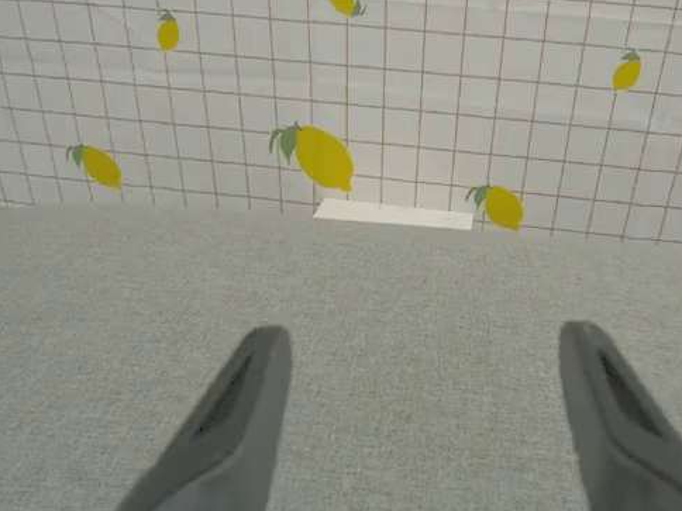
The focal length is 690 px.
The distance from the camera to pixel (485, 462) comes out to 272 mm.
The distance from the camera to pixel (606, 386) comes out to 98 mm.
The distance from the camera to pixel (223, 40) comes out to 944 mm.
